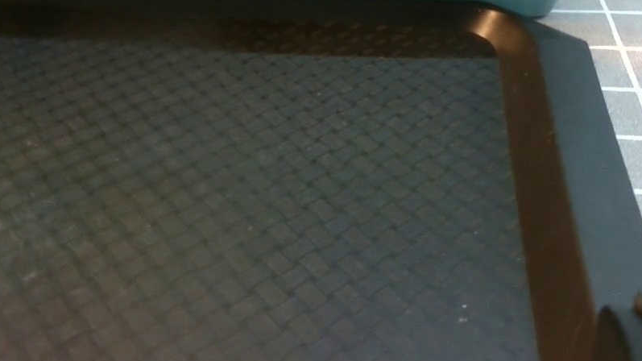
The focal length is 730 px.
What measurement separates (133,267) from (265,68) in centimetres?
13.9

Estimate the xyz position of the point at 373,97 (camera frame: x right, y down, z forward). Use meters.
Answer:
(0.026, -0.042, 0.366)

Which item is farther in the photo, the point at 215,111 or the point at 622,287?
the point at 215,111

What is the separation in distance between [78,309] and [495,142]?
0.191m

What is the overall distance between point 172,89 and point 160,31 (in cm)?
5.5

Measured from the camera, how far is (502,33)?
0.392m

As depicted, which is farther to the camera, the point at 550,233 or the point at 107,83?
the point at 107,83

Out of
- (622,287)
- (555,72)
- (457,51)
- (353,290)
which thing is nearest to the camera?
(622,287)

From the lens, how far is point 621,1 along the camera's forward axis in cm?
43.6

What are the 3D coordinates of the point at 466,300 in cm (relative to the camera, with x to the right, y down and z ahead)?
(5.5, 4.5, 27.2)

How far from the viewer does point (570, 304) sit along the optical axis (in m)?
0.244

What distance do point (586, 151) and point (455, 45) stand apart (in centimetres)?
13.2

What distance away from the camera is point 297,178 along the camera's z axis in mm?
324

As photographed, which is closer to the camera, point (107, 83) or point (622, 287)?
point (622, 287)

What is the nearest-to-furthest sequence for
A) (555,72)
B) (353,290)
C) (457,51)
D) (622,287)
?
(622,287)
(353,290)
(555,72)
(457,51)

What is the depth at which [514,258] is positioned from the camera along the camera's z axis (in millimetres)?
286

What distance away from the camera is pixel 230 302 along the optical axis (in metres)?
0.276

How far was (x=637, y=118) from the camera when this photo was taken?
352 millimetres

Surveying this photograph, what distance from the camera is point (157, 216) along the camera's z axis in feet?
1.018

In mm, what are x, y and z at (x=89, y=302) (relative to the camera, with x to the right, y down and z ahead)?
(-84, 45, 279)

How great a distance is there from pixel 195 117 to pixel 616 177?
195 millimetres

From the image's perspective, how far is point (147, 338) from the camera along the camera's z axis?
267mm

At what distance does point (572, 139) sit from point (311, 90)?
0.446ft
